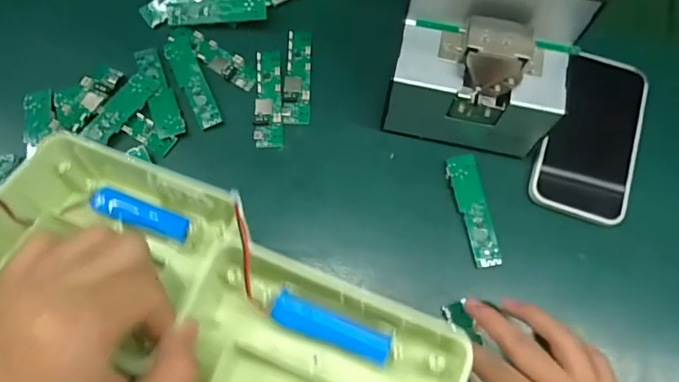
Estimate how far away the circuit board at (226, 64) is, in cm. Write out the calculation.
Edge pixels: (190, 42), (255, 81)
Physical span ≈ 6.9 cm
Span in pixels = sqrt((255 - 190)^2 + (81 - 42)^2) = 76 px
Focal length ≈ 470 px
Depth = focal length * physical span / span in pixels = 470 * 6.9 / 76 = 42.7 cm
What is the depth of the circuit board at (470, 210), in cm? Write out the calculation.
Edge pixels: (457, 155), (488, 267)
Physical span ≈ 9.4 cm
Span in pixels = sqrt((488 - 457)^2 + (267 - 155)^2) = 116 px
Depth = focal length * physical span / span in pixels = 470 * 9.4 / 116 = 38.1 cm
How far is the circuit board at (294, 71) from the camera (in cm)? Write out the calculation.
Edge pixels: (297, 31), (295, 124)
Physical span ≈ 8.4 cm
Span in pixels = sqrt((297 - 295)^2 + (124 - 31)^2) = 93 px
Depth = focal length * physical span / span in pixels = 470 * 8.4 / 93 = 42.5 cm
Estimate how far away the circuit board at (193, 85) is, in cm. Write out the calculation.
Edge pixels: (172, 31), (209, 127)
Physical span ≈ 9.1 cm
Span in pixels = sqrt((209 - 172)^2 + (127 - 31)^2) = 103 px
Depth = focal length * physical span / span in pixels = 470 * 9.1 / 103 = 41.5 cm
